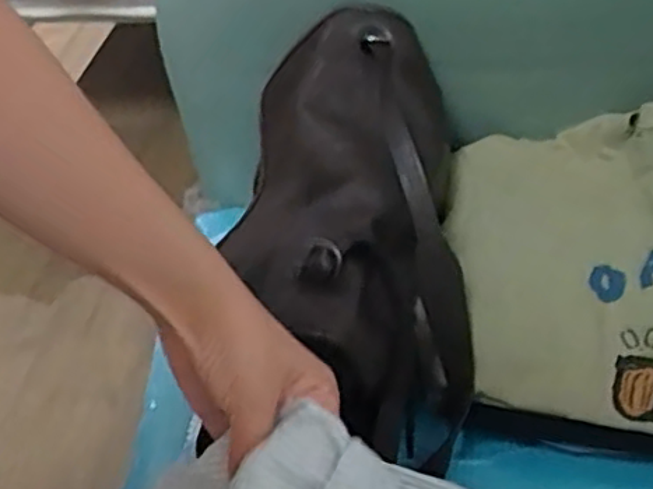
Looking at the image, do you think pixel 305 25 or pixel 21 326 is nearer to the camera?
pixel 305 25

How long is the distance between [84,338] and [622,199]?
903mm

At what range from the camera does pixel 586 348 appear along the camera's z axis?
23.26 inches

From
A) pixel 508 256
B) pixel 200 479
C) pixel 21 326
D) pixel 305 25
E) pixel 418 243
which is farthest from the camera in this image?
pixel 21 326

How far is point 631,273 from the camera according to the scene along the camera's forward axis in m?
0.622

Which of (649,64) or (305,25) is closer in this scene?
(649,64)

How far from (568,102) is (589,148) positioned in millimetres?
50

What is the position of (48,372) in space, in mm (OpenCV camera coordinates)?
(-438, 202, 1250)

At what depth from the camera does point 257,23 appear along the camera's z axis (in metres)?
0.770

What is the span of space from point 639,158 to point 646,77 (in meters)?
0.070

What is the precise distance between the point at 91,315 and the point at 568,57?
918 mm

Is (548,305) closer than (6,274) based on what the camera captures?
Yes

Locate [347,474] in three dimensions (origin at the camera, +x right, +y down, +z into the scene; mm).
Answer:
(10, 106, 361)

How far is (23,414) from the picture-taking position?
121.7cm

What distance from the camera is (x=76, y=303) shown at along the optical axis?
1348mm

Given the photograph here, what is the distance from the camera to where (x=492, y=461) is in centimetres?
59.6

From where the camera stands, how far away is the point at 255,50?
0.793 meters

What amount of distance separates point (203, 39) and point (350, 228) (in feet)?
1.314

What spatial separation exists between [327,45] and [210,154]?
0.252 meters

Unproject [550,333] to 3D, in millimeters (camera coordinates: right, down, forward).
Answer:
(171, 68, 590)

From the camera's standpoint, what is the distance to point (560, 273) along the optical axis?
0.627 meters

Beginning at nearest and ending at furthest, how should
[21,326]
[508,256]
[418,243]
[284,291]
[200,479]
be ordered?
[200,479] < [284,291] < [418,243] < [508,256] < [21,326]

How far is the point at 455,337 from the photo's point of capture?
574 millimetres
